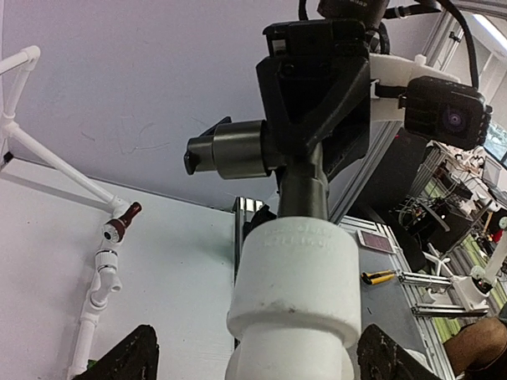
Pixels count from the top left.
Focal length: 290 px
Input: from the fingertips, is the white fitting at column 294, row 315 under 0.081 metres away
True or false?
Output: True
